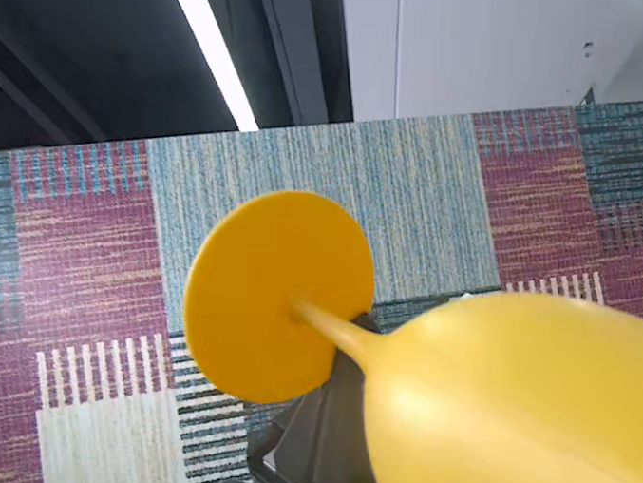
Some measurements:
(1) Check whether the spot at [27, 473] lies at a greater depth than the spot at [530, 323].
Solution: Yes.
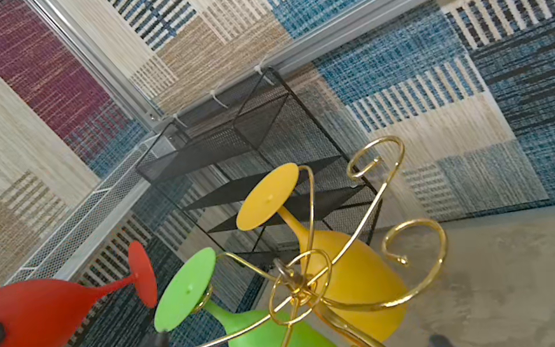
(2) Check whether the spot at [371, 45] lies at a greater depth than the spot at [522, 4].
Solution: Yes.
